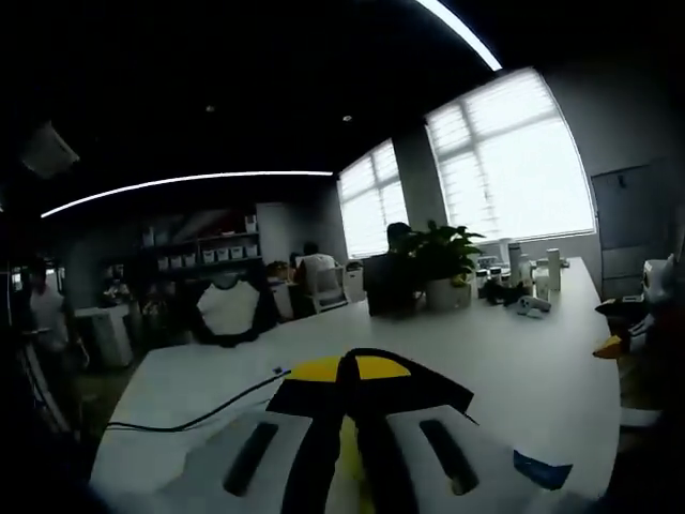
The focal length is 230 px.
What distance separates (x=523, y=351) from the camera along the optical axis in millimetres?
373

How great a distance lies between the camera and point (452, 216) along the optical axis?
2501mm

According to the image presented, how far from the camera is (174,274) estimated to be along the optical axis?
3725mm

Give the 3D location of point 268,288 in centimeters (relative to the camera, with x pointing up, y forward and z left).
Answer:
(-17.0, 106.0, 40.9)

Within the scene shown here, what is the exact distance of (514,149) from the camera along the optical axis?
5.426ft

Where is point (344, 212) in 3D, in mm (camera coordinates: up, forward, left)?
(838, 4473, 125)

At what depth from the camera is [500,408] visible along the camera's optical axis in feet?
0.790

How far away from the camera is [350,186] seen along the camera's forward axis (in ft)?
13.778

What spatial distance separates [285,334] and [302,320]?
7.57 inches

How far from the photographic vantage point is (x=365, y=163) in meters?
3.746

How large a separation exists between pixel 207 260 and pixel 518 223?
5.317 meters

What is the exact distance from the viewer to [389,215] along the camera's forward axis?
3.452 m

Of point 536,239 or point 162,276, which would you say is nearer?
point 536,239

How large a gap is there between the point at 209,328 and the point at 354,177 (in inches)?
148.32

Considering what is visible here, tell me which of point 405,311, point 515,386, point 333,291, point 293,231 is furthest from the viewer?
point 293,231

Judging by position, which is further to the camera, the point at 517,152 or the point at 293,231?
the point at 293,231

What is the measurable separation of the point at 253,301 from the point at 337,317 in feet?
1.365
